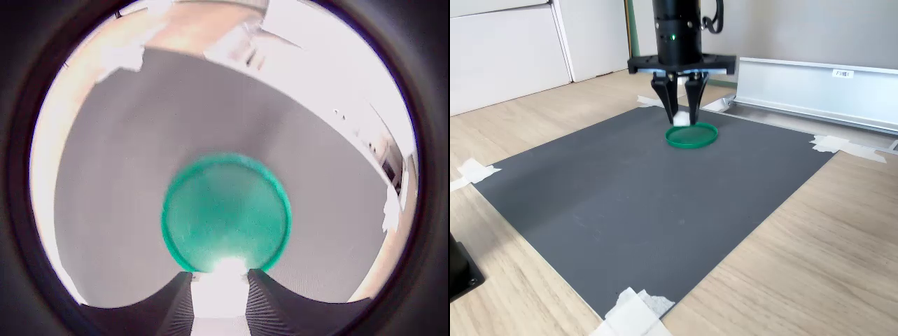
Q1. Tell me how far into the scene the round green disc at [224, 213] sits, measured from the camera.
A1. 12.5 cm

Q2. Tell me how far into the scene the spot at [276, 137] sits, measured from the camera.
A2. 13.2 cm

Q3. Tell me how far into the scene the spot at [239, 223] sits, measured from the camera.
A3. 12.5 cm

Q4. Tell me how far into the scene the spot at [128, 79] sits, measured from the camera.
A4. 13.6 cm

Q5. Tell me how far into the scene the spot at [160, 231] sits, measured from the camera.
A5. 12.5 cm

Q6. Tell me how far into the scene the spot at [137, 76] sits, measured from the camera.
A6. 13.6 cm

